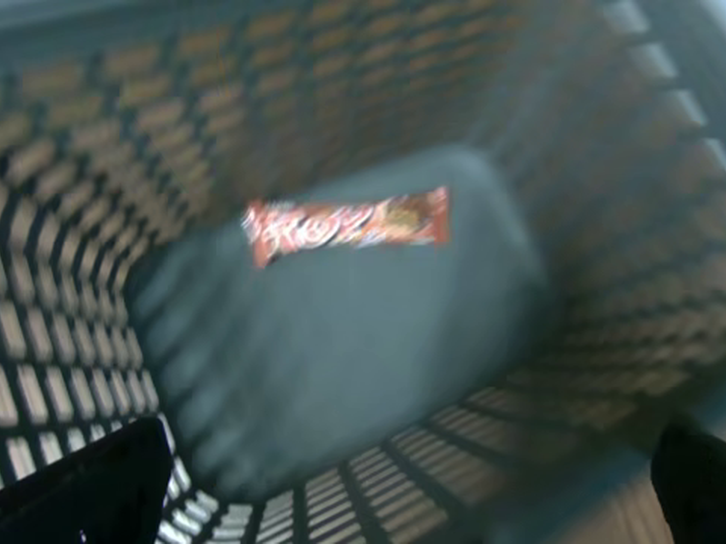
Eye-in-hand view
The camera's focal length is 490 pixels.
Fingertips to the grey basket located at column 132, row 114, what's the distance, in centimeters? Distance is 25.5 centimeters.
